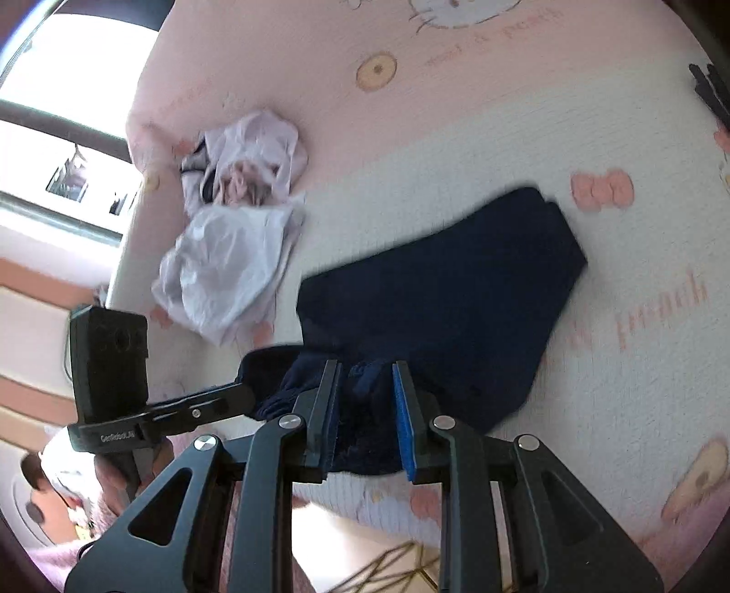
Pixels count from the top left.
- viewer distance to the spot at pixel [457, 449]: 6 cm.
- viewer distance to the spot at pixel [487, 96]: 20 cm.
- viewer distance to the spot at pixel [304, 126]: 40 cm.
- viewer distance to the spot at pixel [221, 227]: 37 cm.
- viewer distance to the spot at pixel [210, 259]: 35 cm.
